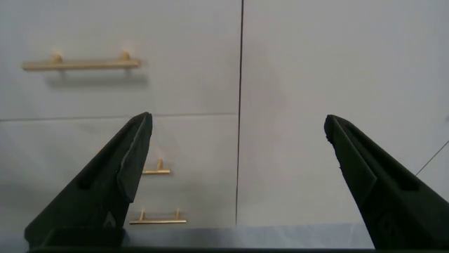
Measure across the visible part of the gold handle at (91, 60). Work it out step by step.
Real size: about 13.1 cm
Edge pixels: (23, 62), (139, 59)
Apparent size = sqrt((139 - 23)^2 + (62 - 59)^2) = 116 px
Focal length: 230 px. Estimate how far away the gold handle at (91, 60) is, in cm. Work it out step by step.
Distance = focal length * real size / apparent size = 230 * 13.1 / 116 = 26.0 cm
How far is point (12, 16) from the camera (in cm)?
23.3
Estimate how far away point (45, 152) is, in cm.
39.3
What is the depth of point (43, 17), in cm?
23.4
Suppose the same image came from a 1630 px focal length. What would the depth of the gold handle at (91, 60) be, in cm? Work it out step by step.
Distance = focal length * real size / apparent size = 1630 * 13.1 / 116 = 184.1 cm
